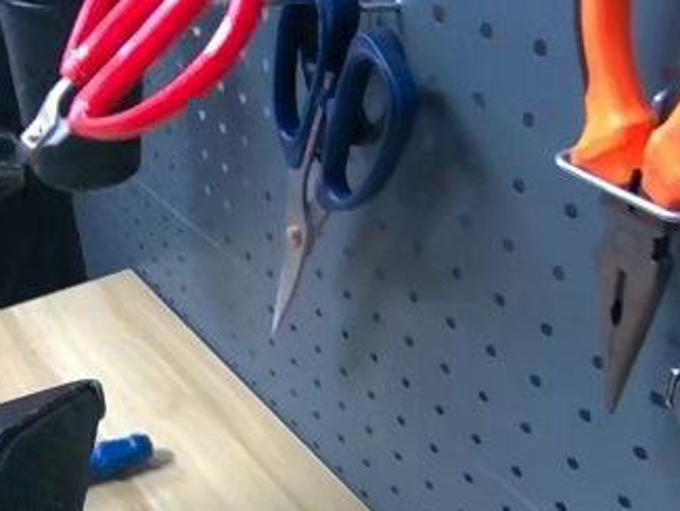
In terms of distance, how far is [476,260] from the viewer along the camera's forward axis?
316 millimetres

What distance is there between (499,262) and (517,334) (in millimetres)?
28

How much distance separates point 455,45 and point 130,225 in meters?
0.417

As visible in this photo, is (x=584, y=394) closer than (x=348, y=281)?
Yes

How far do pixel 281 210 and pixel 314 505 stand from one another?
6.54 inches

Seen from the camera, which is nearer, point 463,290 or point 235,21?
point 235,21

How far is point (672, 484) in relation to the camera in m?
0.272

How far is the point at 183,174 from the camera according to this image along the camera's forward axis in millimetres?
532

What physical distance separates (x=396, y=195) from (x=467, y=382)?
83mm

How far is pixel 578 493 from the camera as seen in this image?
310 mm

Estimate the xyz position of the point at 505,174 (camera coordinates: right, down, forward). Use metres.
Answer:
(0.057, -0.027, 0.290)

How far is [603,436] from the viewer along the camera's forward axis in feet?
0.954

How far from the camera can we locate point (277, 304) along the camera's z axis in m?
0.442

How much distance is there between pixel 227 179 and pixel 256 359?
0.119m

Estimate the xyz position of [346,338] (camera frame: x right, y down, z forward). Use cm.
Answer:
(0.3, 4.2, 41.8)

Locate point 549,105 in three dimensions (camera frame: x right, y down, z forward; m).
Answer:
(0.065, -0.046, 0.266)

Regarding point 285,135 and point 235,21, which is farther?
point 285,135

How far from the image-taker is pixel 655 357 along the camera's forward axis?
26.1cm

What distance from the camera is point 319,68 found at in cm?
30.5

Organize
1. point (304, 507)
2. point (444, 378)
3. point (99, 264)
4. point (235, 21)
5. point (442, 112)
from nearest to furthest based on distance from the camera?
point (235, 21)
point (442, 112)
point (444, 378)
point (304, 507)
point (99, 264)

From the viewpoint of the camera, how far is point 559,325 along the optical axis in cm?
29.1

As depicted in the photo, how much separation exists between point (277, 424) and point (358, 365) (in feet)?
0.393

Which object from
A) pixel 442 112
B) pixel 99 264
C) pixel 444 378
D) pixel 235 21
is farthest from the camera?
pixel 99 264
